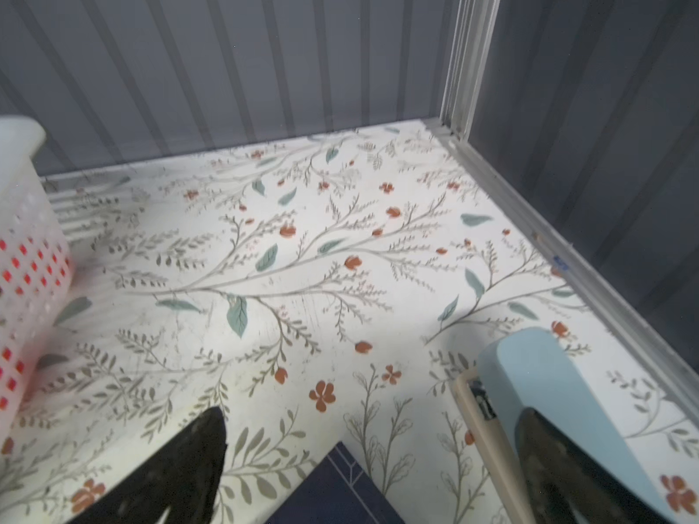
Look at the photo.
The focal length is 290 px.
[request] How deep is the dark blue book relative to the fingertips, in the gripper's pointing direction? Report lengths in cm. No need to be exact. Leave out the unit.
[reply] 2
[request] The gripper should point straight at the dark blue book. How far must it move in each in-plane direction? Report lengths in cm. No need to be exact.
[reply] 2 to the left, 8 down
